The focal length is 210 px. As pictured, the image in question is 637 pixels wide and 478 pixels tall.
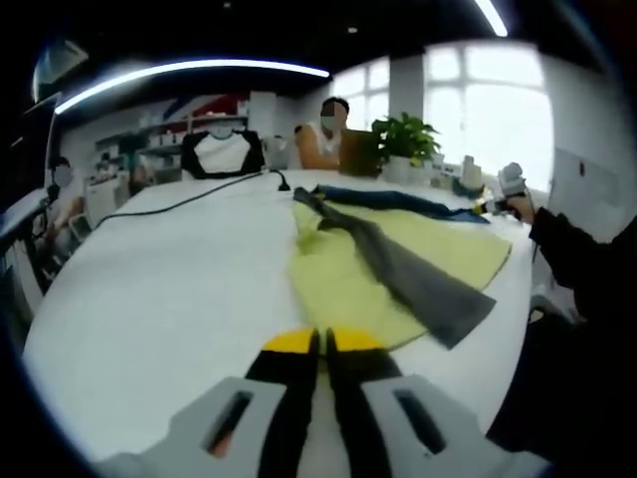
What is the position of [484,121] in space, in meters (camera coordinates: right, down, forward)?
(1.803, -1.284, 1.553)

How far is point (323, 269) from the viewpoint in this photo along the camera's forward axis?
202 mm

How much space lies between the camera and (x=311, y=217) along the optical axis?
0.327 m

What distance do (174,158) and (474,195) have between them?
5.255 m

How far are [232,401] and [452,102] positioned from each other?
2930mm

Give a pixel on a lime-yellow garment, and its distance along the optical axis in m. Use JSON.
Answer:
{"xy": [348, 279], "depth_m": 0.188}

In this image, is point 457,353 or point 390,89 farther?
point 390,89

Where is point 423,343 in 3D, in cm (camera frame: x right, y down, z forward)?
(7.1, 7.6, 12.2)

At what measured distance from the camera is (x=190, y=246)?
23.7 cm

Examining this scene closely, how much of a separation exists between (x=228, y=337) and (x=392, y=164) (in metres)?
1.010

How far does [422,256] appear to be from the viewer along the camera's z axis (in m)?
0.240

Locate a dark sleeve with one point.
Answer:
(577,269)

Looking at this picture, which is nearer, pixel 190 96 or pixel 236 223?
pixel 236 223

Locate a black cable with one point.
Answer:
[179, 204]

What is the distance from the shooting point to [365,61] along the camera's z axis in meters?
2.717

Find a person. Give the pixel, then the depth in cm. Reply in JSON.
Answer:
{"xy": [323, 134], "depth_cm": 128.2}

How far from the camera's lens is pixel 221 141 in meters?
0.976

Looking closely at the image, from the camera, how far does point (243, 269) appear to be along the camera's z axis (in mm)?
201

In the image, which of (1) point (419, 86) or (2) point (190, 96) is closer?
(1) point (419, 86)

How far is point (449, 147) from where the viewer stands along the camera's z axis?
6.754 ft

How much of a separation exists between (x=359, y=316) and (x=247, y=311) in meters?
0.086

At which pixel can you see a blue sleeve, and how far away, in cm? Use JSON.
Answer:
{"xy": [398, 201], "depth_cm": 42.1}

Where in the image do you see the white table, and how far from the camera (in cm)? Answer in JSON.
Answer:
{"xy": [169, 299], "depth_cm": 14.2}
